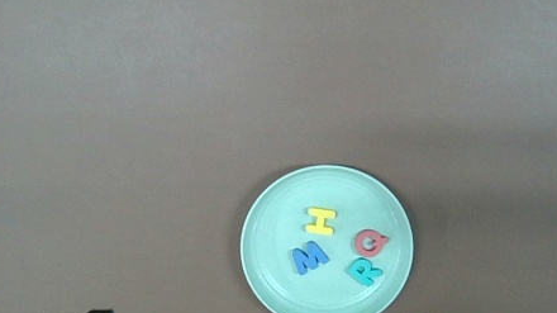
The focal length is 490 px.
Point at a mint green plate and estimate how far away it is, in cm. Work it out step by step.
Position in the image: (322, 299)
Endpoints: (267, 188), (386, 307)
Size in the image = √((386 − 267)² + (307 − 188)²) = 168 px
Actual size ≈ 19.8 cm
Distance = focal length × actual size ÷ size in the image = 490 × 19.8 ÷ 168 = 57.8 cm
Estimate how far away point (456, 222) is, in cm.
58.6
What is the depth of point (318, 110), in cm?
56.8
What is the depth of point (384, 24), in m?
0.55
